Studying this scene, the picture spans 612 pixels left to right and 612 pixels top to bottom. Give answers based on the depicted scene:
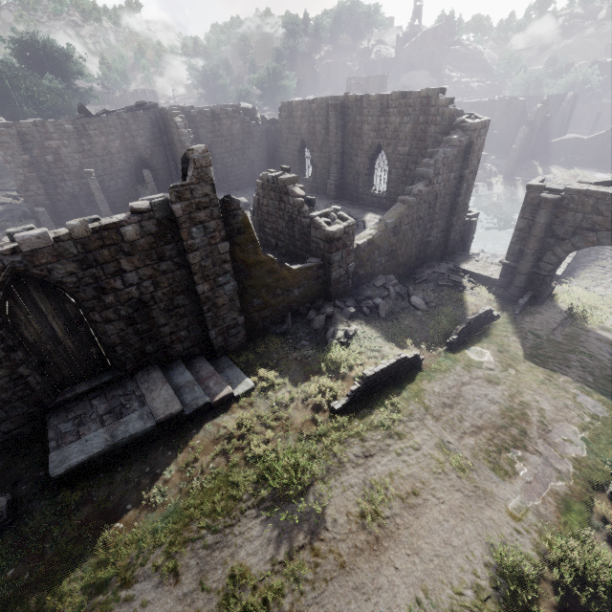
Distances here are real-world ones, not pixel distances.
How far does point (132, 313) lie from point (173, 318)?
1226mm

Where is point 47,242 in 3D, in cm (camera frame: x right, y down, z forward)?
(-598, -147, 708)

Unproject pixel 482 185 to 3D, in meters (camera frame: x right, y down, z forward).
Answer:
(22.94, -15.73, 39.78)

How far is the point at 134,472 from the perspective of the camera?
26.0 ft

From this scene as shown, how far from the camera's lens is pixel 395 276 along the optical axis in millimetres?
16844

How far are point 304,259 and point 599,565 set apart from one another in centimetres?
1298

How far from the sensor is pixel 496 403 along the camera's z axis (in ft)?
30.8

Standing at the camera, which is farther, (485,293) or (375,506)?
(485,293)

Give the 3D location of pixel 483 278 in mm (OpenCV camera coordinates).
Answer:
(9882, -1518, 17047)

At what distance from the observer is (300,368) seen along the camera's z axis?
1070cm

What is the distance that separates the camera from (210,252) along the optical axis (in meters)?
9.47

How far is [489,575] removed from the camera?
5.90 metres

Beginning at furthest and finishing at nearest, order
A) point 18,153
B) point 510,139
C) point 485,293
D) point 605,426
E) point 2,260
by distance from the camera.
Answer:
point 510,139, point 18,153, point 485,293, point 605,426, point 2,260

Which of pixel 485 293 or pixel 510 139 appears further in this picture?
pixel 510 139

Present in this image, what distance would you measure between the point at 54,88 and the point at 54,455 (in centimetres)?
3794

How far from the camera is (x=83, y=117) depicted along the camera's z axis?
21016 mm

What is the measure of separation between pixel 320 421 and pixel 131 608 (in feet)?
17.9

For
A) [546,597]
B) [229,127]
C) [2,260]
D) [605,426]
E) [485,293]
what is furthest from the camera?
[229,127]

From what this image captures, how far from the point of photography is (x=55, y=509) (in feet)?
23.7

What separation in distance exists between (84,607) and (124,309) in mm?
6459

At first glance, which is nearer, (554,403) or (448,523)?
(448,523)

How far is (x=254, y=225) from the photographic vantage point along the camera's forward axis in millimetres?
17734

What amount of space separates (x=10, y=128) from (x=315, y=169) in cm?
2040
